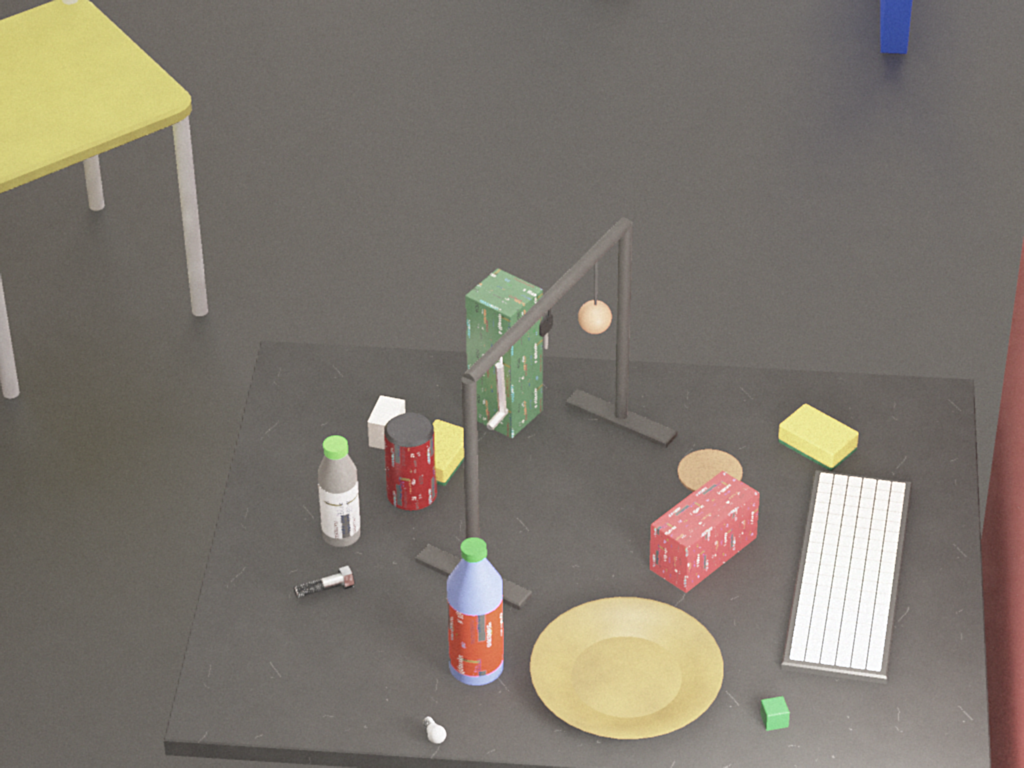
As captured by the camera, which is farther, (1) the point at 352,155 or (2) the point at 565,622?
(1) the point at 352,155

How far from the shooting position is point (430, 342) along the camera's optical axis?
199.74 inches

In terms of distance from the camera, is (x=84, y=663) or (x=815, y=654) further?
(x=84, y=663)

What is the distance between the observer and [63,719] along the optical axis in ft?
14.461

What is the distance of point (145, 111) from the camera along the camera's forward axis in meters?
4.820

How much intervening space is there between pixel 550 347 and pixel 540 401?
1.160 m

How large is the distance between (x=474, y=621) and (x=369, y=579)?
257 mm

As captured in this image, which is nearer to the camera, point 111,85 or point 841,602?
point 841,602

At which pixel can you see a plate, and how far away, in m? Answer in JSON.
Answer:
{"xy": [626, 667], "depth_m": 3.555}

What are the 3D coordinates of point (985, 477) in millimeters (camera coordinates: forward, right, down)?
(4801, 793, 157)

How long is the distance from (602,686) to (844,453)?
528mm

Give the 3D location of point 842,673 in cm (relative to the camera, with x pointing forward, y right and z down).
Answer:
(353.6, 40.8, 35.7)

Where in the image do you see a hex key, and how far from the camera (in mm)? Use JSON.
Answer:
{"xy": [500, 396], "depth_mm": 3541}

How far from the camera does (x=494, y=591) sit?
11.327 ft

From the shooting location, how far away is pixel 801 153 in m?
5.485

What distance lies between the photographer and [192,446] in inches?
191.85

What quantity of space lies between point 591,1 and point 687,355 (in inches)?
44.28

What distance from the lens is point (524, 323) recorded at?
11.539 feet

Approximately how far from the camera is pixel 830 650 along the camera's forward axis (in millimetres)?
3556
